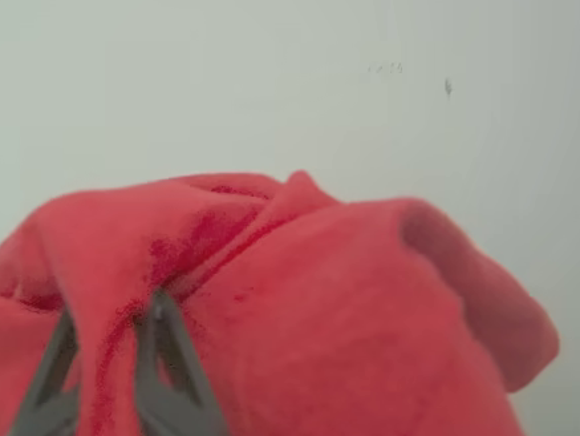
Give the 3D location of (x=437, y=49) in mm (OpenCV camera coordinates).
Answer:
(79, -93, 407)

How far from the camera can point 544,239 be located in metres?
0.449

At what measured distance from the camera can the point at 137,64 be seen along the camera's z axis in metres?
0.378

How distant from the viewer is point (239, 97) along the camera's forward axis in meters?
0.394

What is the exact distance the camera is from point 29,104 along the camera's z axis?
1.220 ft

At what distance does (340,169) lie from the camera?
416 millimetres

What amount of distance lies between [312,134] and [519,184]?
12.8 centimetres

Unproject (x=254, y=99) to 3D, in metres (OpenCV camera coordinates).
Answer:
(-0.021, -0.069, 0.396)

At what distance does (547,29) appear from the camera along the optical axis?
41.5 cm

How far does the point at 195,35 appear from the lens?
1.251 ft

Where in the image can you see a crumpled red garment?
[317,411]

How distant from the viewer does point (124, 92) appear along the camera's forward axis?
38.1 cm

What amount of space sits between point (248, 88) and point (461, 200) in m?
0.146

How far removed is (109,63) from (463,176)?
8.71 inches

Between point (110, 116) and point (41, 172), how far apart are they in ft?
0.182
